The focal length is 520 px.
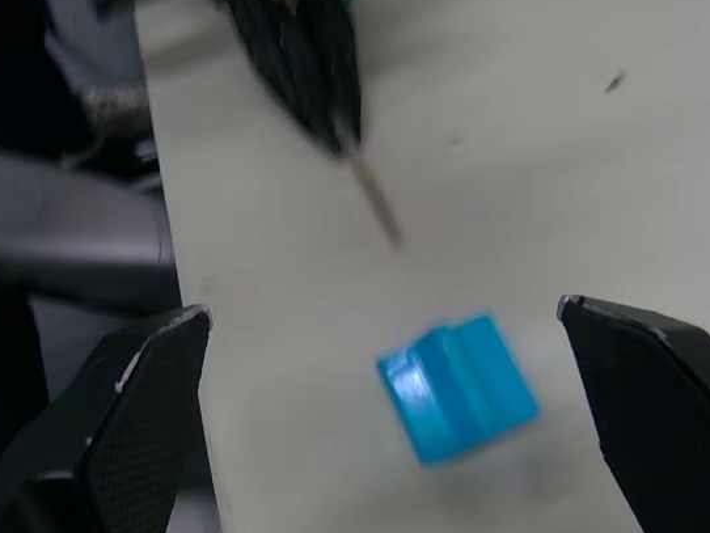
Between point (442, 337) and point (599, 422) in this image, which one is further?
point (442, 337)

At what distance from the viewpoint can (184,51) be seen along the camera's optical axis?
0.683 feet

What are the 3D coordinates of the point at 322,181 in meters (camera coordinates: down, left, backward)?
(-0.029, 0.011, -0.177)

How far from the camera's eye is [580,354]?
3.76 inches

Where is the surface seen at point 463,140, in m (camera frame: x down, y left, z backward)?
(-0.043, -0.037, -0.179)

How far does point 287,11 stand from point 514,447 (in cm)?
15.0

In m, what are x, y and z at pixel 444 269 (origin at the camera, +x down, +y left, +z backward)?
(0.001, -0.028, -0.160)

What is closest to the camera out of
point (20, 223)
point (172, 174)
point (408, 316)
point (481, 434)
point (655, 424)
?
point (655, 424)

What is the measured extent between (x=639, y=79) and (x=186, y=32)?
17.7 cm

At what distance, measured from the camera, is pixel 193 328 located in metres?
0.091

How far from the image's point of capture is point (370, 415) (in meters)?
0.143

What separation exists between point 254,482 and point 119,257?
0.276 metres

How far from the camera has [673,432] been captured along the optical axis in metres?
0.070

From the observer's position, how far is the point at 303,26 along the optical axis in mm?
168

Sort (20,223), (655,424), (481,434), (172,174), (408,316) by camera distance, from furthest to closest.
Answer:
1. (20,223)
2. (172,174)
3. (408,316)
4. (481,434)
5. (655,424)

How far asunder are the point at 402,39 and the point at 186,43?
8.9 centimetres

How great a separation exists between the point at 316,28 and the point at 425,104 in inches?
1.82

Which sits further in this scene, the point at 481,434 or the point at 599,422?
the point at 481,434

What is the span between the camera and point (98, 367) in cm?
6.7

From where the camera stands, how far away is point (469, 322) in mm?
136

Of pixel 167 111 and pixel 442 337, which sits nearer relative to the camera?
pixel 442 337

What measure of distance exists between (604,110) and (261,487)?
6.56 inches

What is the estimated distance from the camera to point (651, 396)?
0.243ft
